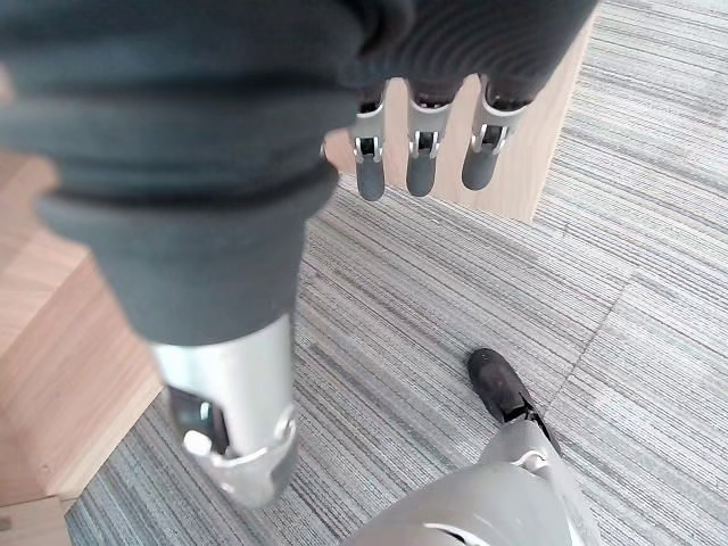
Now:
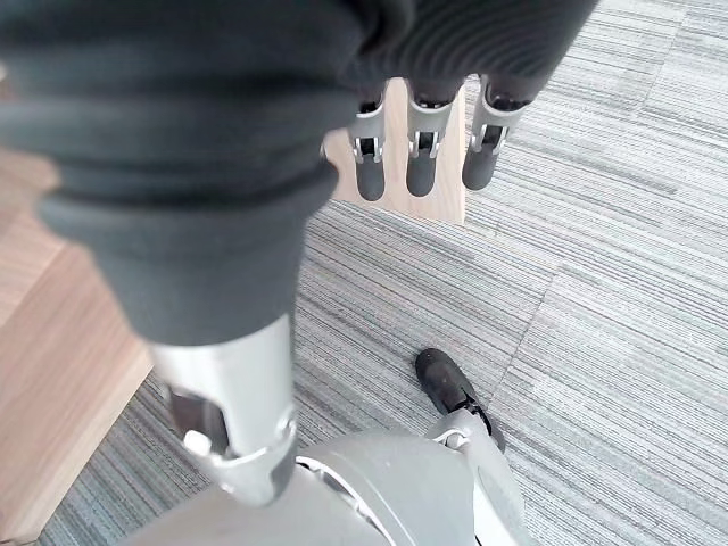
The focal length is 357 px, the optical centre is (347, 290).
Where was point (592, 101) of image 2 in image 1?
[677, 103]
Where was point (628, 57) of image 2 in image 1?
[719, 59]
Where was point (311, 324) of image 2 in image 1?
[360, 312]
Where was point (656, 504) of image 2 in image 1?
[722, 535]
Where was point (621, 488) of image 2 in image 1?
[684, 513]
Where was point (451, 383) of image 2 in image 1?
[507, 387]
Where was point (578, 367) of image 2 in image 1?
[646, 383]
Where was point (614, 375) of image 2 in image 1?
[686, 395]
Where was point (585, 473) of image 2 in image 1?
[646, 494]
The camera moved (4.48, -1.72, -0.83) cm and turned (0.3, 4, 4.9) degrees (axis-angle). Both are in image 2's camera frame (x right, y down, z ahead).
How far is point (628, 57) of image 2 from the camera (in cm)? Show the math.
Same point in image 1: (719, 59)
Lens distortion: too large to triangulate
Depth ≈ 62.3 cm
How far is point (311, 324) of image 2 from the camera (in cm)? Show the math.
Same point in image 1: (360, 312)
Lens distortion: small
Corrected for the turn = (360, 312) rotated by (-0.3, -4, -4.9) degrees = (337, 314)
Parallax in x = 337 − 311 = 26 px
Pixels from centre = 337 − 347 = -10 px
Depth = (focal length × move right − pixels from centre × move ahead) ÷ parallax = (357 × 4.48 − (-10) × (-0.83)) ÷ 26 = (1599.36 − 8.3) ÷ 26 = 1591.06 ÷ 26 = 61.2 cm
